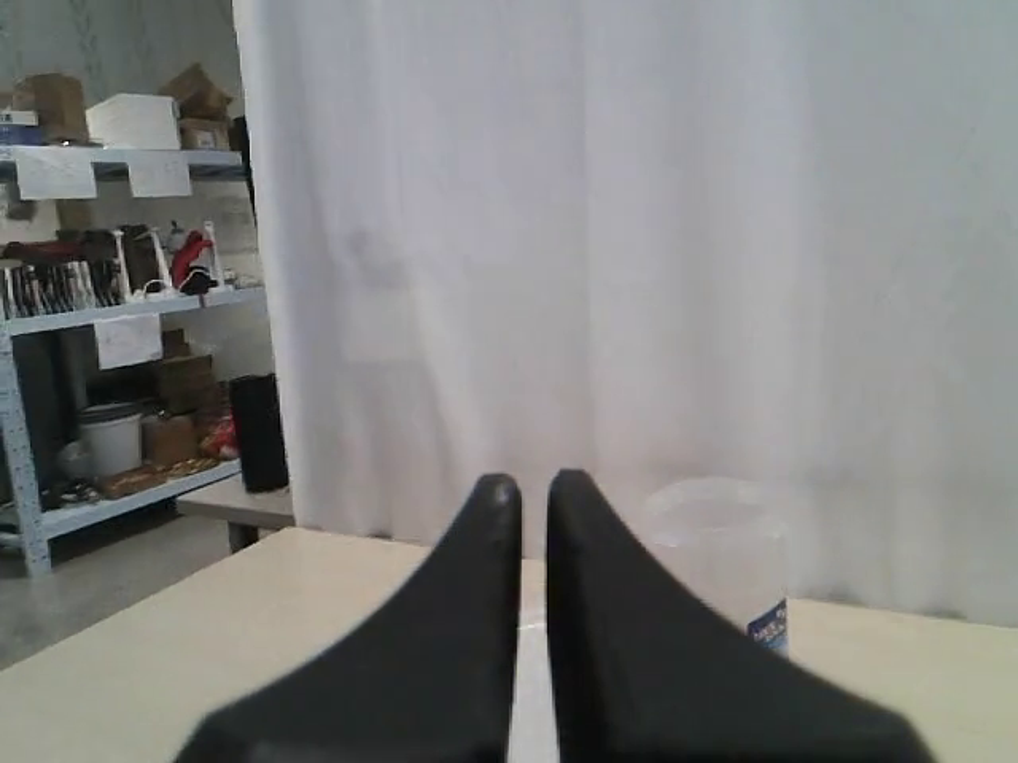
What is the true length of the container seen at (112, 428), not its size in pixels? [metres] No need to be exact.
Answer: 0.3 metres.
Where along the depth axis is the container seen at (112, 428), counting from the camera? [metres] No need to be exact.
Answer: 3.7 metres.
